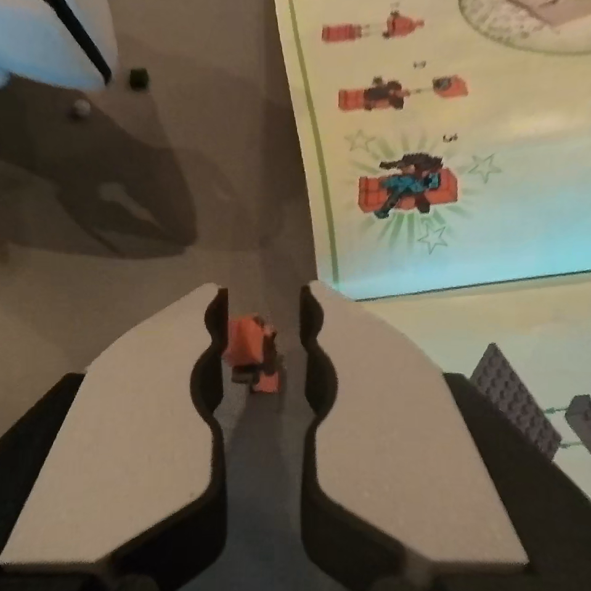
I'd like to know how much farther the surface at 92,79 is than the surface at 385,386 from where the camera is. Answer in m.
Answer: about 0.058 m
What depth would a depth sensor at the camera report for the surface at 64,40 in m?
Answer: about 0.142 m
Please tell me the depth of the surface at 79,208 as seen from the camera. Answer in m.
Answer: about 0.218 m
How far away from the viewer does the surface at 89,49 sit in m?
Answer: about 0.149 m
